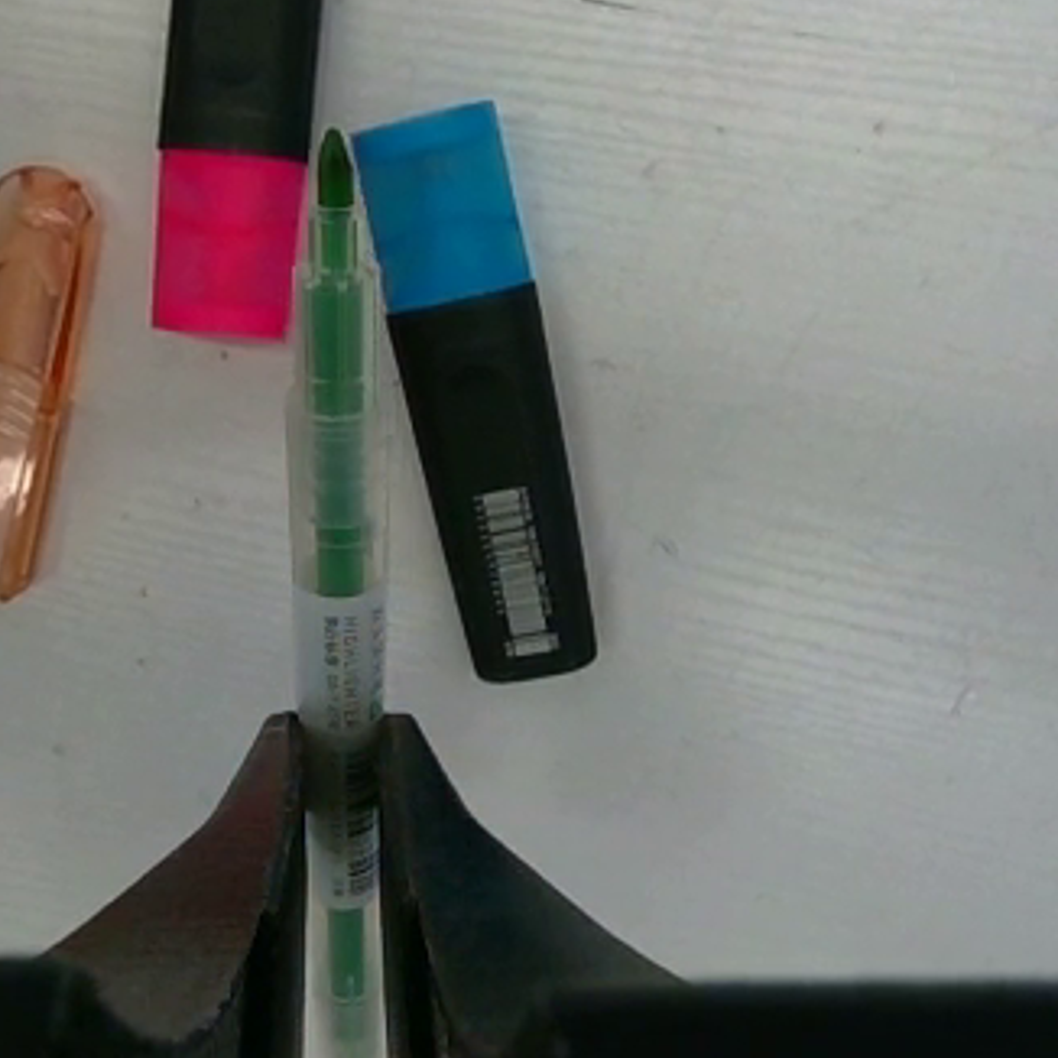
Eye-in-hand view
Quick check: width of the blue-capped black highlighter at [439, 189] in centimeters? 2.6
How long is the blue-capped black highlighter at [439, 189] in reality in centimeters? 10.4
